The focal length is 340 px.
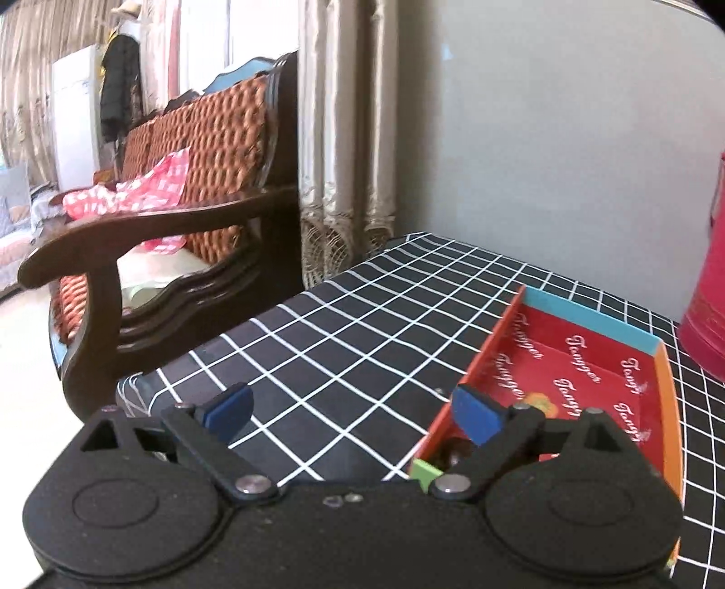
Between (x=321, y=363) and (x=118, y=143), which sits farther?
(x=118, y=143)

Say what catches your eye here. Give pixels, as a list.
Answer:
- orange-topped fruit (537, 403)

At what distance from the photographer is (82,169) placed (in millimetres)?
1712

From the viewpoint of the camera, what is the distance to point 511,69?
0.412 m

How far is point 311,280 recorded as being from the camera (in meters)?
0.675

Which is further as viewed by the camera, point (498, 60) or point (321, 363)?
point (498, 60)

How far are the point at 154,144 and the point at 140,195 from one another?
0.437 metres

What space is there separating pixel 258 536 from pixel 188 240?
0.974 m

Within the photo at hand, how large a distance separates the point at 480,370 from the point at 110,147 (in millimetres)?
2414

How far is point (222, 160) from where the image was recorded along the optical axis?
0.733 metres

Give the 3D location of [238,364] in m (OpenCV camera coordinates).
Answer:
(-0.107, 0.051, 0.291)

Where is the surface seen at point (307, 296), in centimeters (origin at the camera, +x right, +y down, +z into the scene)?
(-5.7, -1.3, 39.9)

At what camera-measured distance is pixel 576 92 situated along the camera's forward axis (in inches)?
14.18

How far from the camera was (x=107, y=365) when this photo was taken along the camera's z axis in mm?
484

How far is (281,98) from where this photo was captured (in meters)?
0.600

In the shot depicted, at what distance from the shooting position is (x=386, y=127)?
0.533 metres

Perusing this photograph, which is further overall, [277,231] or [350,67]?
[277,231]

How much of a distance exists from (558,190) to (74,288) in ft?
3.480
